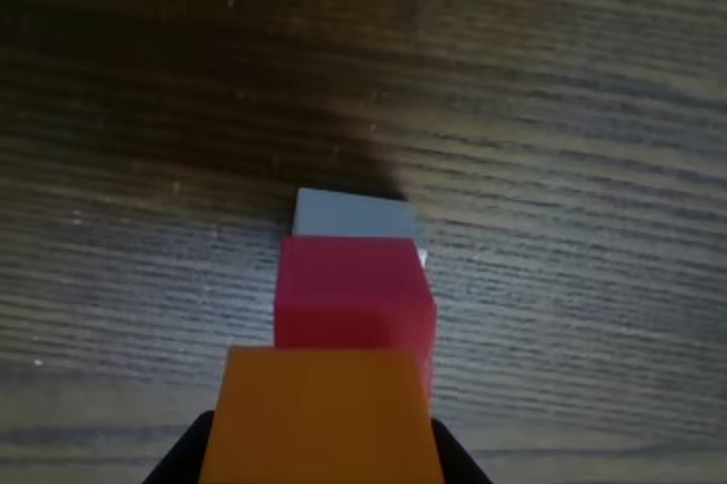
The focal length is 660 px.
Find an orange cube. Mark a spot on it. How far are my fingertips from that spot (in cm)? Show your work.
Where the fingertips would meet: pixel (314, 459), depth ≈ 9.6 cm
Orange cube: pixel (319, 476), depth ≈ 7.0 cm
Ahead = object depth - fingertip depth = 7.0 - 9.6 = -2.6 cm
Right of the fingertips ≈ 0.1 cm
Down from the fingertips ≈ -0.8 cm
Distance = √(ahead² + right² + down²) = √((-2.6)² + 0.1² + (-0.8)²) = 2.7 cm
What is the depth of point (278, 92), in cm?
14.2
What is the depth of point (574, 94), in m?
0.142
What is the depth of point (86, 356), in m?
0.166
